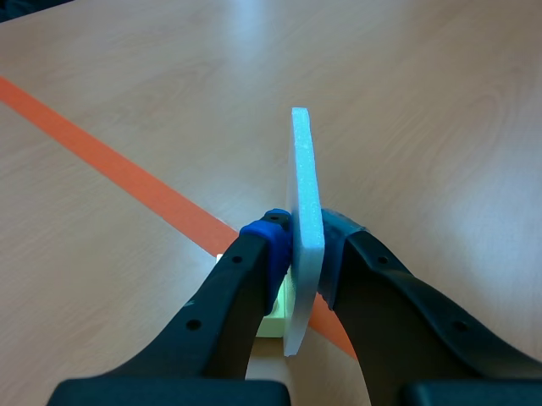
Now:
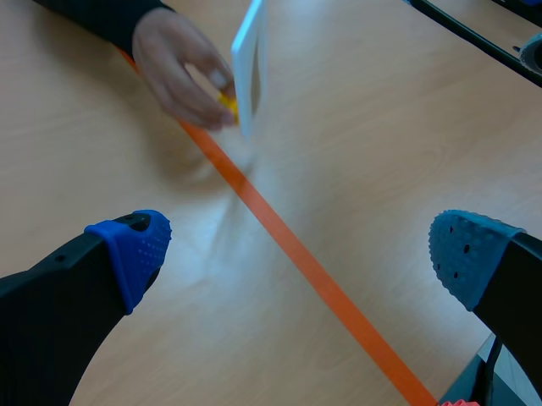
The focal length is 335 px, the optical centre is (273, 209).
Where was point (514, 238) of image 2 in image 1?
on the gripper
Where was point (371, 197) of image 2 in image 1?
[451, 195]
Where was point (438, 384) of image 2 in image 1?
out of view
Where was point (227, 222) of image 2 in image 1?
hidden
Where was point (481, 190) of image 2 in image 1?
out of view
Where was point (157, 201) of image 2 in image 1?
[78, 329]
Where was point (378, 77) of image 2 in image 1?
[374, 32]
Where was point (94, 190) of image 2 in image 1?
out of view
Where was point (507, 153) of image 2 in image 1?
out of view
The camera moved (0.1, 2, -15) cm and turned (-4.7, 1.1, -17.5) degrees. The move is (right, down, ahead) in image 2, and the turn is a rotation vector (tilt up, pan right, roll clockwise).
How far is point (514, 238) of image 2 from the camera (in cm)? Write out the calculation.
Match in image 1: it moves with the camera, so can't triangulate
Depth ~ 7.8 cm
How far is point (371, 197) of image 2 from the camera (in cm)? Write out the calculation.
Match in image 1: (451, 195)
Lens distortion: small
Without the rotation = (451, 195) rotated by (4.7, -1.1, 17.5) degrees = (443, 221)
Disparity in x = 443 - 371 = 72 px
Pixels from centre = 443 - 273 = 170 px
Depth = (focal length * move right - pixels from centre * move ahead) / disparity = (335 * 0.1 - 170 * (-15)) / 72 = (33.5 - (-2550)) / 72 = 2583.5 / 72 = 35.9 cm
